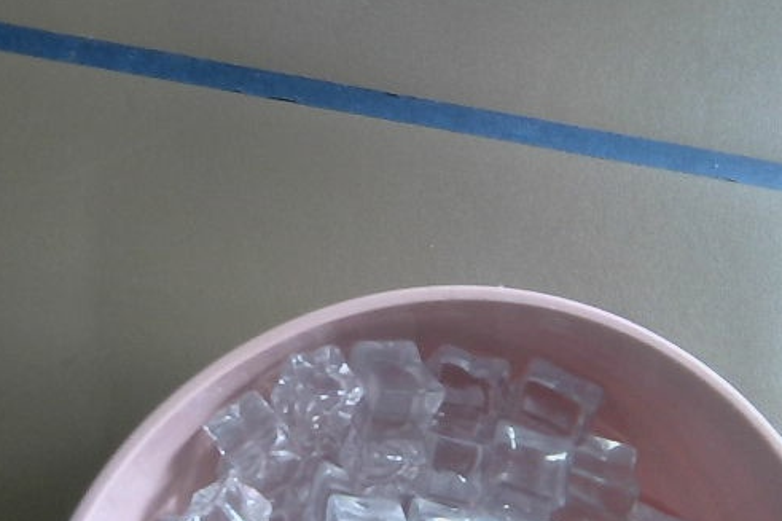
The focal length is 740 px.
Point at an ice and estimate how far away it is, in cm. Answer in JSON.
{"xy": [317, 392], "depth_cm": 21.3}
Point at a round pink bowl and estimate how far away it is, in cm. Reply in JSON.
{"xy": [717, 466], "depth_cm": 20.1}
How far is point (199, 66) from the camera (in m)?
0.27
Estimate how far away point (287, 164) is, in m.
0.27
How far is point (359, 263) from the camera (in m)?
0.27
